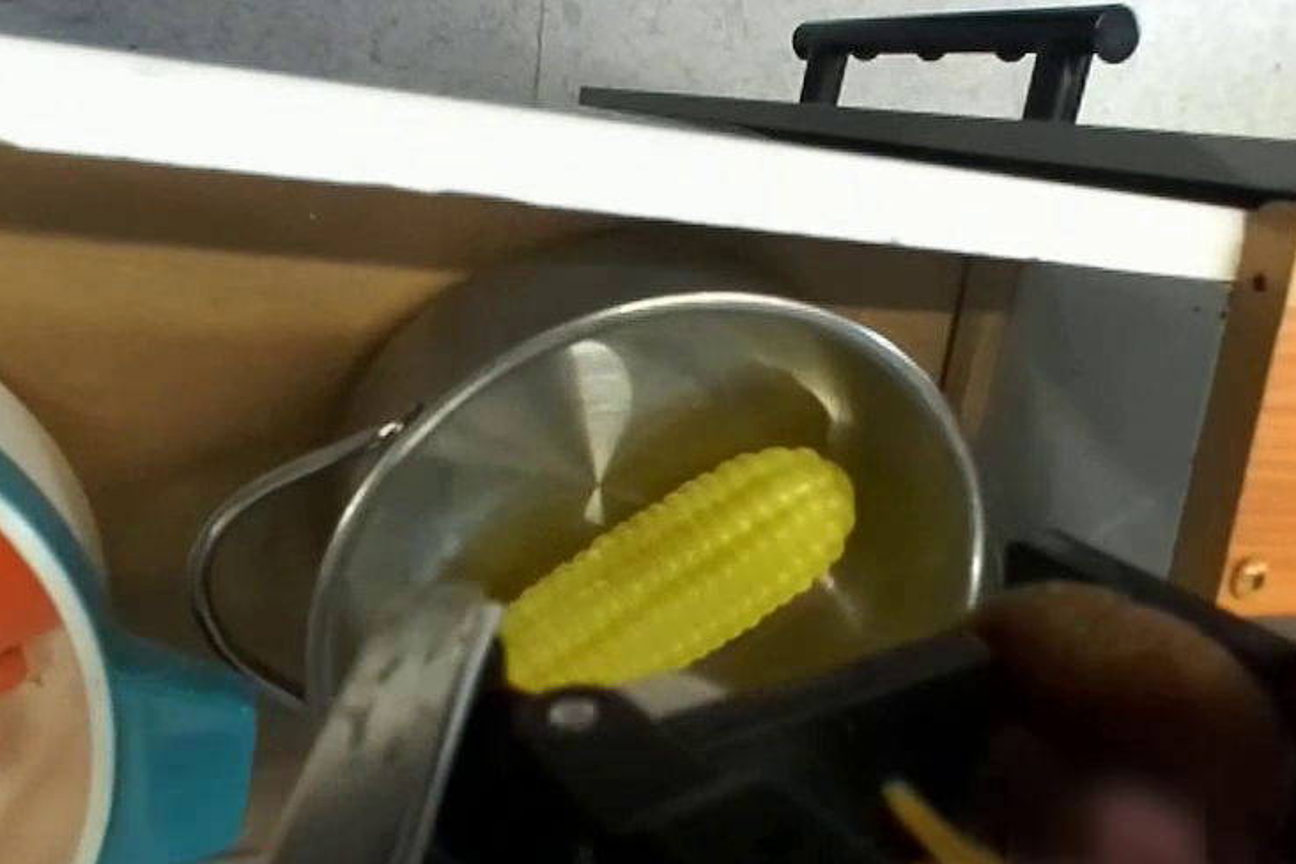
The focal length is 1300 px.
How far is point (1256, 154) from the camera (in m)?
0.231
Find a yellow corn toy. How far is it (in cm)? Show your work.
Pixel: (702, 560)
Opposite edges: (638, 511), (720, 649)
Apparent size = √((720 - 638)² + (649 - 511)²) = 161 px
Physical size ≈ 3.2 cm
Depth = focal length × physical size / apparent size = 1300 × 3.2 / 161 = 25.8 cm
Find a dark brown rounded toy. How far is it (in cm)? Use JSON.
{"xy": [1128, 666], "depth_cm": 12.5}
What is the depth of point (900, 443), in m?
0.247
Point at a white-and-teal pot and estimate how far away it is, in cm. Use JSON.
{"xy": [66, 524], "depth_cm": 18.6}
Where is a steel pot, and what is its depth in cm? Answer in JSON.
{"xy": [880, 346], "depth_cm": 21.4}
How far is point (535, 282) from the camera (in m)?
0.229
